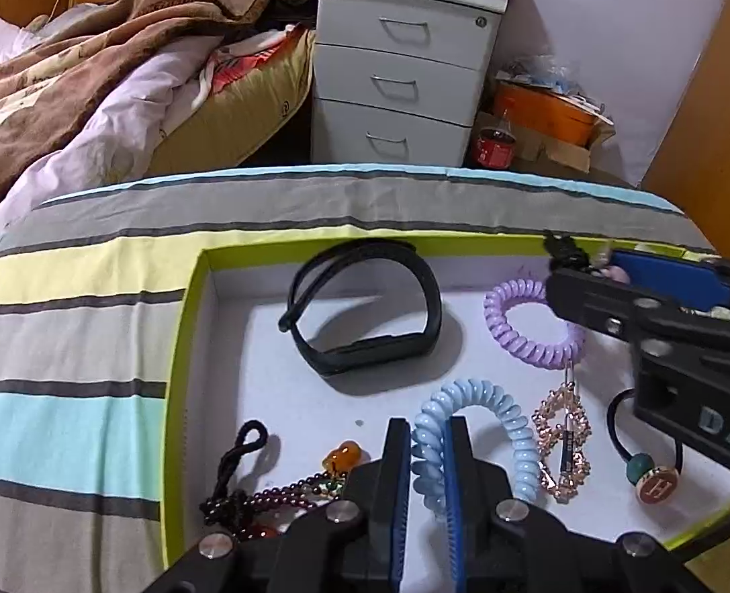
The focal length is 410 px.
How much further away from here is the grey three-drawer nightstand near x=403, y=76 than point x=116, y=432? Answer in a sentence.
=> Compared with point x=116, y=432, the grey three-drawer nightstand near x=403, y=76 is farther from the lens by 66.4 cm.
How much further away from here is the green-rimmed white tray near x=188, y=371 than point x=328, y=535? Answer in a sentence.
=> Compared with point x=328, y=535, the green-rimmed white tray near x=188, y=371 is farther from the lens by 7.2 cm.
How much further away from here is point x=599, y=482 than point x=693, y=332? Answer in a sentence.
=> Compared with point x=693, y=332, point x=599, y=482 is farther from the lens by 6.0 cm.
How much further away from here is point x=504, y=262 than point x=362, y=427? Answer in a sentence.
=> Compared with point x=362, y=427, point x=504, y=262 is farther from the lens by 4.4 cm.
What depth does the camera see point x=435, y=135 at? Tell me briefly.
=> The z-distance from the camera to point x=435, y=135 is 89.6 cm.
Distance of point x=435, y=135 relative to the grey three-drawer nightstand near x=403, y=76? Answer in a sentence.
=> The grey three-drawer nightstand near x=403, y=76 and point x=435, y=135 sit about 16.3 cm from each other.
